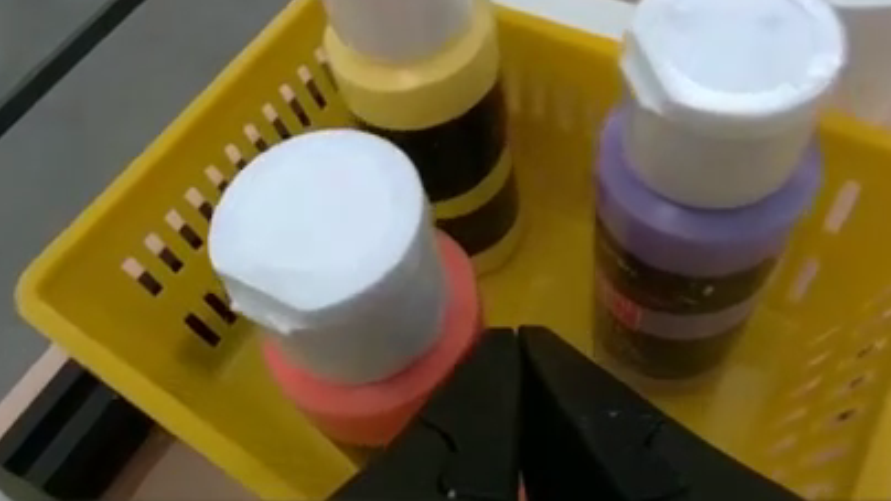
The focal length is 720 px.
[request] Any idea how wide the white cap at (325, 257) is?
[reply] 2.6 centimetres
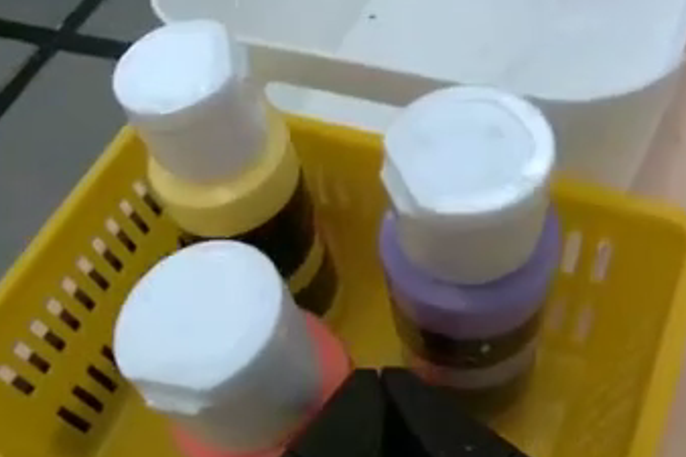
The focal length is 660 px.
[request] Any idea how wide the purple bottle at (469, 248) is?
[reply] 3.2 centimetres
